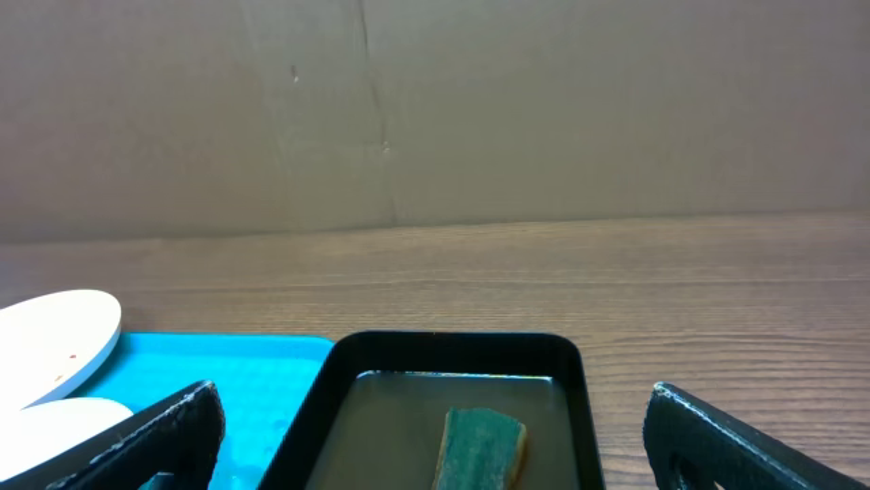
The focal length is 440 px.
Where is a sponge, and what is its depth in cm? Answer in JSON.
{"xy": [479, 447], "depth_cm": 26.1}
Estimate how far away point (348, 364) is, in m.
0.359
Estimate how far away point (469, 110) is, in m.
0.564
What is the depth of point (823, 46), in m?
0.482
